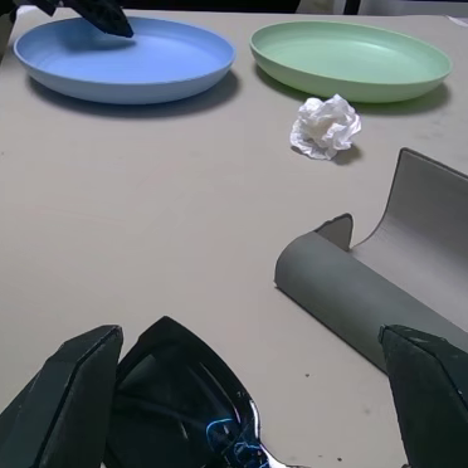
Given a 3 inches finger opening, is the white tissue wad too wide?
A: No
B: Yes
A
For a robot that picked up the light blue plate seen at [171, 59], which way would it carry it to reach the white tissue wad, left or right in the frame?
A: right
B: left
A
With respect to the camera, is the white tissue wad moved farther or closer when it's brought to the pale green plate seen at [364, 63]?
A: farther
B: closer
A
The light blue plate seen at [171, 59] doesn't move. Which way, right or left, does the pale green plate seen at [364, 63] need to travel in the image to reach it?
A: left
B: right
A
